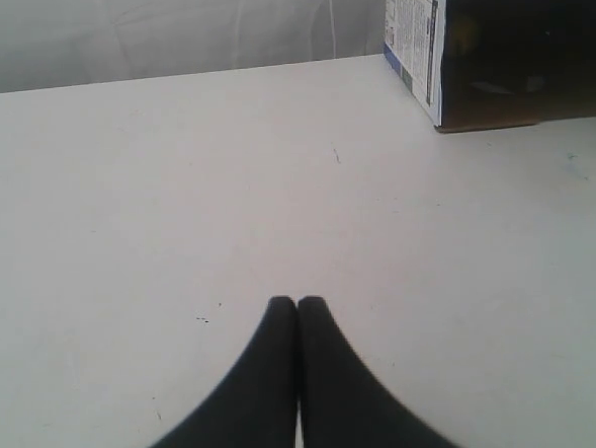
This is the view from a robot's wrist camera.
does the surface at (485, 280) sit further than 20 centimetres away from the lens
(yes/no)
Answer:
Yes.
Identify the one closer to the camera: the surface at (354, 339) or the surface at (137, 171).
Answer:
The surface at (354, 339), by the look of it.
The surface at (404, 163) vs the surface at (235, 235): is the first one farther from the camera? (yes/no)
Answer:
Yes.
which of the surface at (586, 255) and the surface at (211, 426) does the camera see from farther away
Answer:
That would be the surface at (586, 255).
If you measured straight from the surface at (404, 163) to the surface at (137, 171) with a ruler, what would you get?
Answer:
It comes to 25.6 centimetres.
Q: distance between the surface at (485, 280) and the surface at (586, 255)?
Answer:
Approximately 7.8 centimetres.
